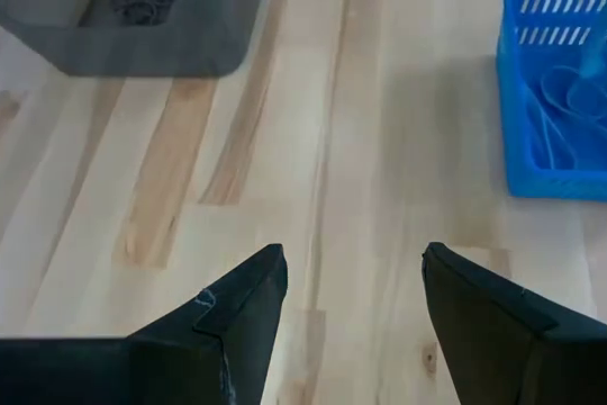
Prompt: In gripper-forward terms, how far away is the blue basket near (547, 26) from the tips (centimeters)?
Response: Roughly 19 centimeters ahead of the tips.

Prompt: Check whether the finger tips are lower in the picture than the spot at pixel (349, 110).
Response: Yes.

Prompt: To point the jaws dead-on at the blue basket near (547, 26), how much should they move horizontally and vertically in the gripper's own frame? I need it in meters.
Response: It's 0.15 meters right and 0.08 meters up.

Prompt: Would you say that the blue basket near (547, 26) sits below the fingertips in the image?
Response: No.

